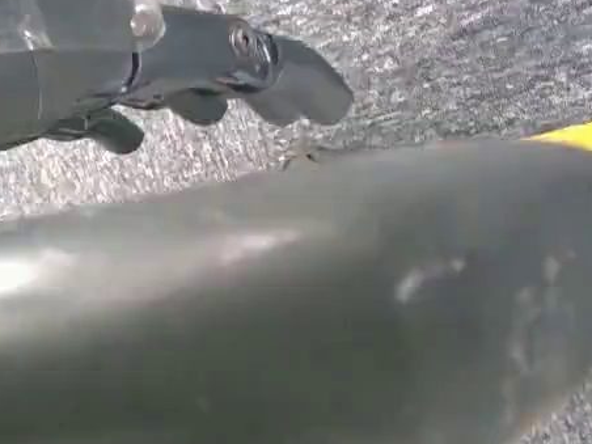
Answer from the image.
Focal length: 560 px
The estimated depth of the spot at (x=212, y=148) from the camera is 0.662 m.
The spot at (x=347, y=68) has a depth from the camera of 0.585 m.
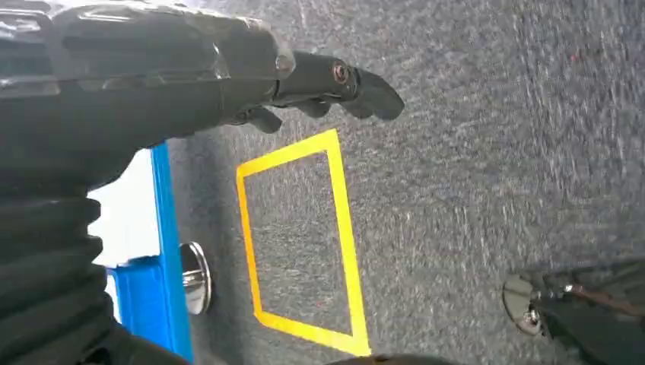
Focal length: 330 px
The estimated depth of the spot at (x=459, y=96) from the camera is 0.552 m.
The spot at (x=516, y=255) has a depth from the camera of 0.494 m.
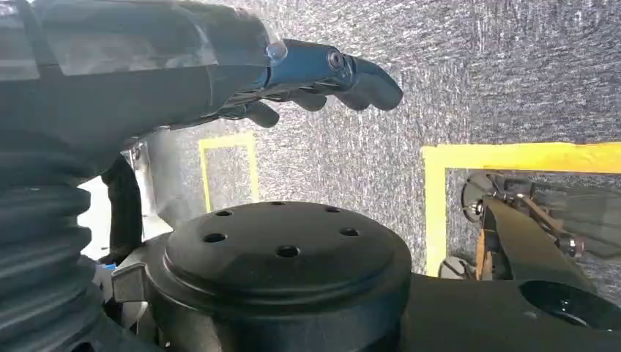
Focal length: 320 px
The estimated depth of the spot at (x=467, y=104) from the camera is 0.528 m.
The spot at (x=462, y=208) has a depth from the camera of 0.555 m.
